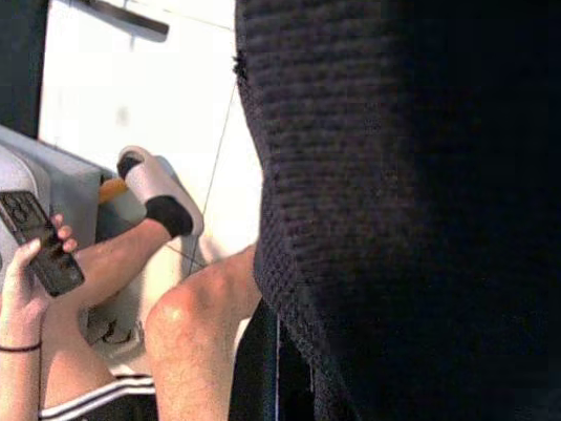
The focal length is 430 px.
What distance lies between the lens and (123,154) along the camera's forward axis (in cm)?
100.0

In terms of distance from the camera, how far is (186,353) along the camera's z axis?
1.655ft

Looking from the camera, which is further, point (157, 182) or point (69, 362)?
point (157, 182)

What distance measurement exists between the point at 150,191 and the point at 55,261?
13.93 inches

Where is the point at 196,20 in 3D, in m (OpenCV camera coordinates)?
(-0.179, -0.405, 0.904)

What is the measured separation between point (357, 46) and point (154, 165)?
990 mm

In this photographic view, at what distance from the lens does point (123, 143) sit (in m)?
1.109

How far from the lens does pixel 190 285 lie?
1.751ft

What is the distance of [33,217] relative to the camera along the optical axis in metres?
0.626

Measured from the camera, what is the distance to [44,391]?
67.3 cm

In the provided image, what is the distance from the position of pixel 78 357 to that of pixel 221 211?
42.6 cm

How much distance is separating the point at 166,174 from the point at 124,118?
213mm

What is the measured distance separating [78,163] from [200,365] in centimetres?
67.4

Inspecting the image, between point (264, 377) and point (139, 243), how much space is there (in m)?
0.813

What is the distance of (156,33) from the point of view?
3.169 ft

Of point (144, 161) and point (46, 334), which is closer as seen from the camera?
point (46, 334)

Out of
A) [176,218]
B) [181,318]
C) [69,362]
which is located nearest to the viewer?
[181,318]

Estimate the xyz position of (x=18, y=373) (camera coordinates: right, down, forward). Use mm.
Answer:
(-388, 240, 639)

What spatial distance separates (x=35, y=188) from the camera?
808mm

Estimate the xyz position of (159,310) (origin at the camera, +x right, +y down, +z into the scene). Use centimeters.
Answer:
(-14.3, 11.8, 51.2)

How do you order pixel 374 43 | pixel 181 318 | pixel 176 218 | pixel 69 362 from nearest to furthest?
pixel 374 43, pixel 181 318, pixel 69 362, pixel 176 218

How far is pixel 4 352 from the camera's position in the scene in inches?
24.86

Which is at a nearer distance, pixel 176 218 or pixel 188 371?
pixel 188 371
